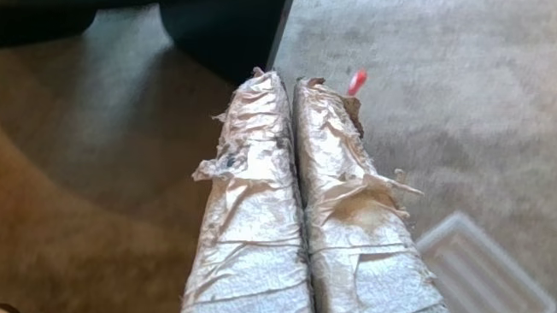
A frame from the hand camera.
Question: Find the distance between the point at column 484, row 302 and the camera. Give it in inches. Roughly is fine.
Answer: 31 inches

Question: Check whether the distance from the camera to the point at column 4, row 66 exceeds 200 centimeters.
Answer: No

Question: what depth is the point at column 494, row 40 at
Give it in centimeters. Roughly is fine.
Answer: 108 centimeters

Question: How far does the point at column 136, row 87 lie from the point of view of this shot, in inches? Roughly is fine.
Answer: 38 inches

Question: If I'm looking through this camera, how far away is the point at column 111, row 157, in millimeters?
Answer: 879 millimeters

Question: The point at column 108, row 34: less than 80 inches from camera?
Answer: Yes

